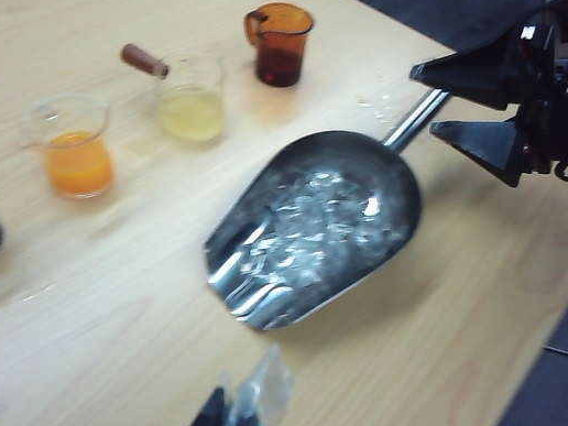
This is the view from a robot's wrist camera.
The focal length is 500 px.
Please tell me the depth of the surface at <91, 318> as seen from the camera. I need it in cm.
33.4 centimetres.
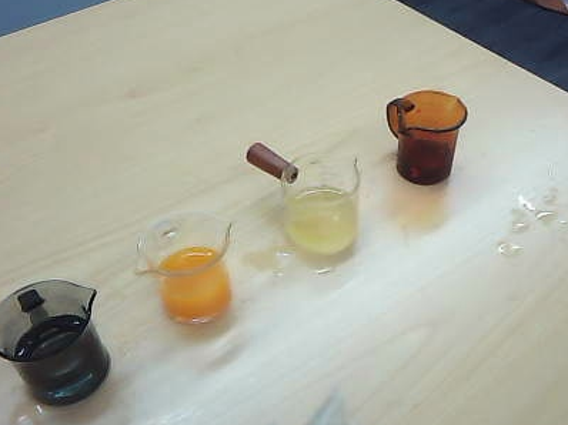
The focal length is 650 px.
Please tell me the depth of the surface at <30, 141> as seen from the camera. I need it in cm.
62.3 centimetres.
